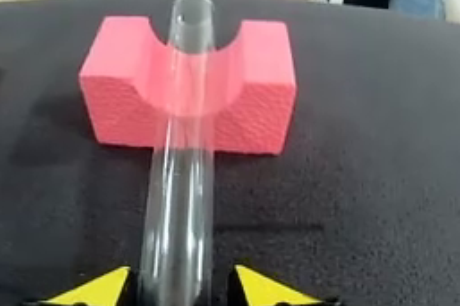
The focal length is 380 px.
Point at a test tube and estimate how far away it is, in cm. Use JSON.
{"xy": [176, 256], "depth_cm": 10.3}
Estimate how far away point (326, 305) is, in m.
0.078
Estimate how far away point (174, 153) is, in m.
0.123
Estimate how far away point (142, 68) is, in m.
0.143
